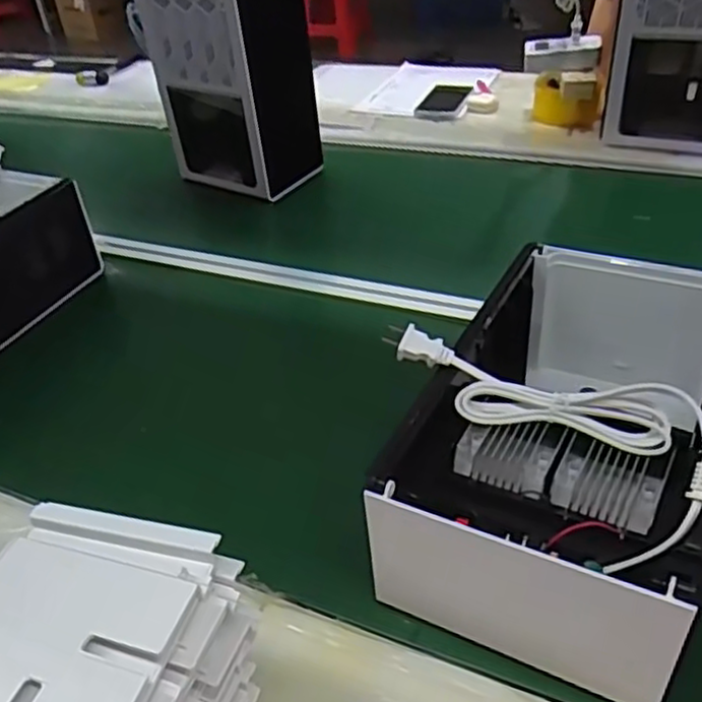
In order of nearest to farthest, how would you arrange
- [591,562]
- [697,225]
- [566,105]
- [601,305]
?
[591,562] < [601,305] < [697,225] < [566,105]

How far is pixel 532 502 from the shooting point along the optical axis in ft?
1.609

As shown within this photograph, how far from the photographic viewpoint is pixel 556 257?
0.680 m

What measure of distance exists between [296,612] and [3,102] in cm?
144.8

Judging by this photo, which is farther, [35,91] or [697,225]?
[35,91]

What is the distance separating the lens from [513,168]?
110.9 cm

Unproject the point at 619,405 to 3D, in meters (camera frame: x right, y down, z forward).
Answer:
(0.190, 0.039, 0.510)

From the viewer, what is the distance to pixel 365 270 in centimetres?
120.9

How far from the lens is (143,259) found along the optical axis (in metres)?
1.004

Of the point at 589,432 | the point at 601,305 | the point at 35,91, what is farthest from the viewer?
the point at 35,91

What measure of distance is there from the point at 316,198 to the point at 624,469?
2.643 feet

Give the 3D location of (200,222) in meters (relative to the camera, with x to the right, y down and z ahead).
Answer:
(-0.262, -0.222, 1.250)

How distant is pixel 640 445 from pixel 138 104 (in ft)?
4.633

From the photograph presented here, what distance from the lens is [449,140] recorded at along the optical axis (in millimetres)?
1195

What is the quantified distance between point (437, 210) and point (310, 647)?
81.1 centimetres

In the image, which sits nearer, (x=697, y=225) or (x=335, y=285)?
(x=697, y=225)

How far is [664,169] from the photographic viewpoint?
41.55 inches

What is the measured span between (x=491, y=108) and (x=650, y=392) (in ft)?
3.091

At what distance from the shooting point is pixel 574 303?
0.718 meters

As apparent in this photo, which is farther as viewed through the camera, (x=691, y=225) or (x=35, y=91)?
(x=35, y=91)

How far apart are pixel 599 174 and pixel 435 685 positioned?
31.46 inches

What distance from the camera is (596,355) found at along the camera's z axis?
2.344 ft

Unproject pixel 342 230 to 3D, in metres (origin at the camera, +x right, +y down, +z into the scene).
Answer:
(-0.014, -0.199, 1.195)
